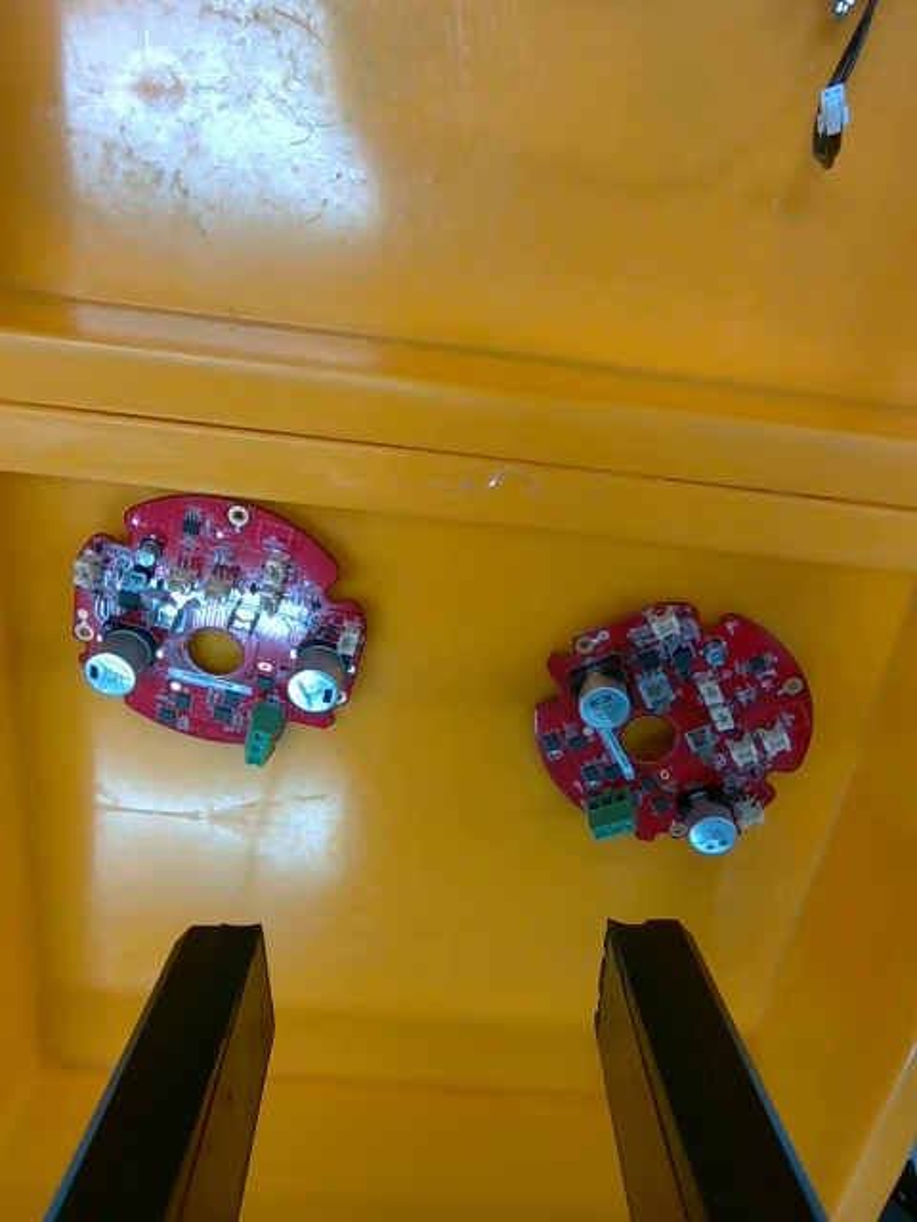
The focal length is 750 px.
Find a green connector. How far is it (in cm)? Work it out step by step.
Pixel: (266, 728)
Opposite edges: (257, 764), (271, 700)
Apparent size = √((271 - 257)² + (764 - 700)²) = 66 px
Physical size ≈ 2.1 cm
Depth = focal length × physical size / apparent size = 750 × 2.1 / 66 = 23.9 cm
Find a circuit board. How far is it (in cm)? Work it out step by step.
Pixel: (730, 707)
Opposite edges: (535, 721), (810, 721)
Apparent size = 810 - 535 = 275 px
Physical size ≈ 9.1 cm
Depth = focal length × physical size / apparent size = 750 × 9.1 / 275 = 24.8 cm
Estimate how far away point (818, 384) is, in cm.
22.6
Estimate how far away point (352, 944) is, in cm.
29.8
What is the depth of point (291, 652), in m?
0.24
